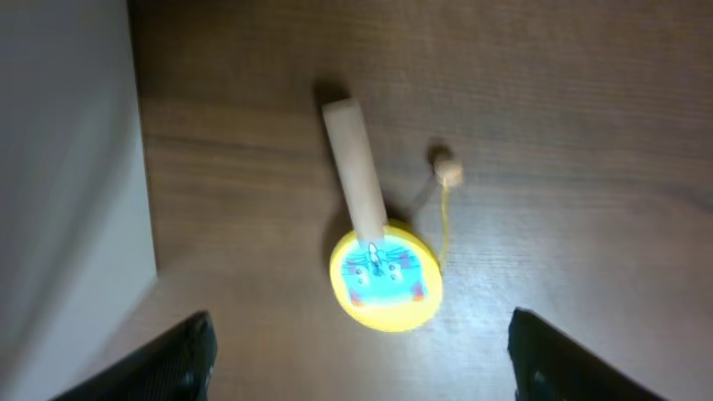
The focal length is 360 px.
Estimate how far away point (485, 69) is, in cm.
15.2
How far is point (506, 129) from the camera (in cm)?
16.1
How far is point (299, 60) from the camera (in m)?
0.145
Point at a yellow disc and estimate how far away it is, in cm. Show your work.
Pixel: (384, 272)
Opposite edges: (333, 288), (439, 271)
Size in pixels = √((439 − 333)² + (288 − 271)²) = 107 px
Actual size ≈ 4.8 cm
Depth = focal length × actual size ÷ size in pixels = 360 × 4.8 ÷ 107 = 16.1 cm
